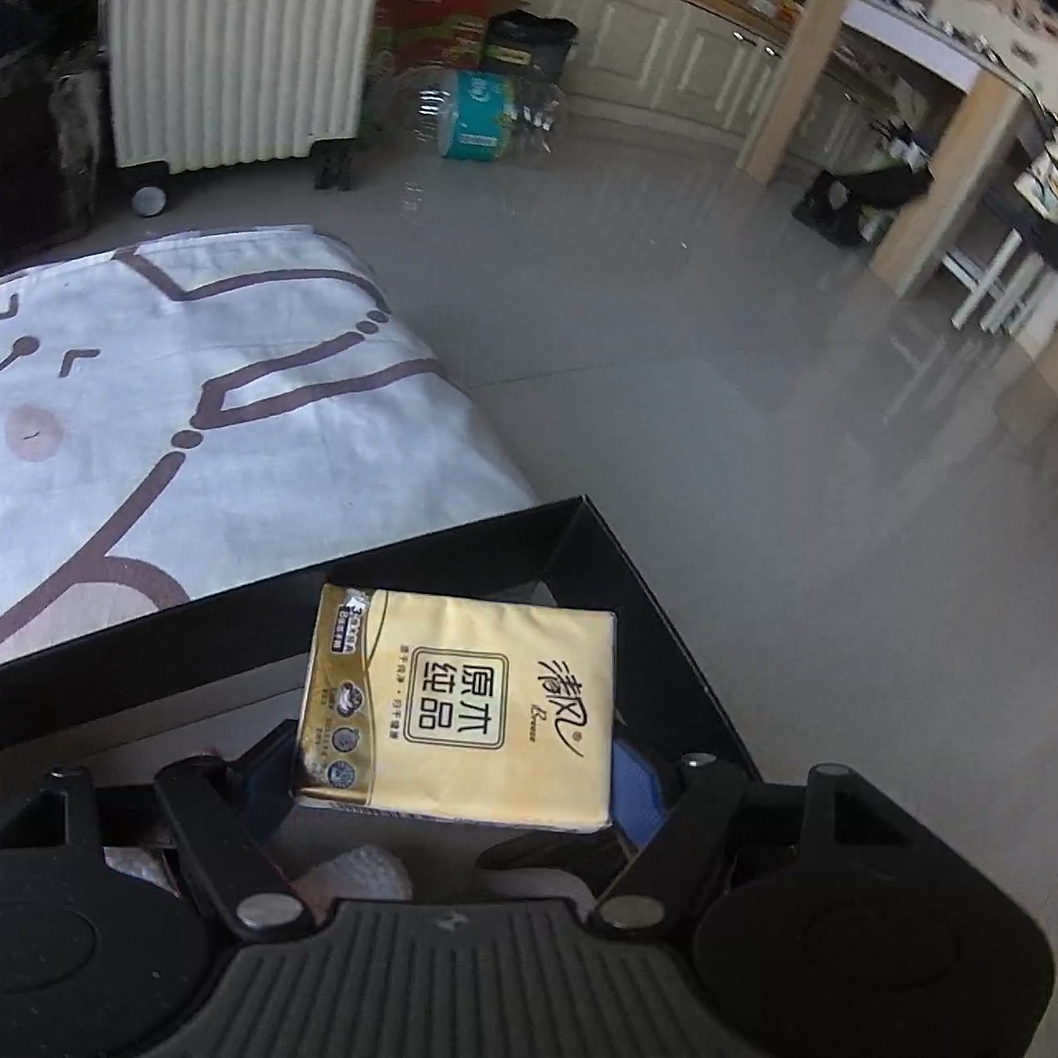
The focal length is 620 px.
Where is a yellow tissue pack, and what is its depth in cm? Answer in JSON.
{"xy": [461, 713], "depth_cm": 12.2}
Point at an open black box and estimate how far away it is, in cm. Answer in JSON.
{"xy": [255, 639], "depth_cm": 16.1}
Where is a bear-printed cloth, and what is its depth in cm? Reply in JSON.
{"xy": [41, 416], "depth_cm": 24.1}
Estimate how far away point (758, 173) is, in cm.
129.7
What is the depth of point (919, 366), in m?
0.894
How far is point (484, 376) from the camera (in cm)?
57.0
